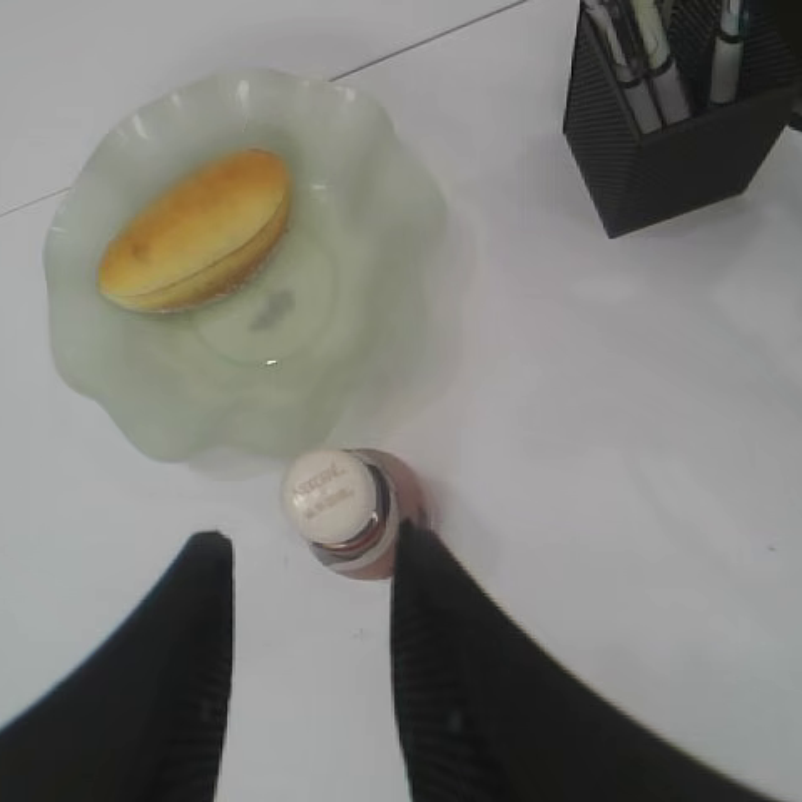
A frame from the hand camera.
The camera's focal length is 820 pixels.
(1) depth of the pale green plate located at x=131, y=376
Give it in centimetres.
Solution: 44.7 centimetres
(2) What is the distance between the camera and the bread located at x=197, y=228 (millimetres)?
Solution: 428 millimetres
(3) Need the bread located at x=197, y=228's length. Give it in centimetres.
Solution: 11.6 centimetres
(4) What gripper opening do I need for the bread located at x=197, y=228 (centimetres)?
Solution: 6.2 centimetres
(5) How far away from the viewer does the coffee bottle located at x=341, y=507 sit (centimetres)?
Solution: 27.5 centimetres
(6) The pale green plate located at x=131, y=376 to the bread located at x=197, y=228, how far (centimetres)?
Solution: 8.9 centimetres
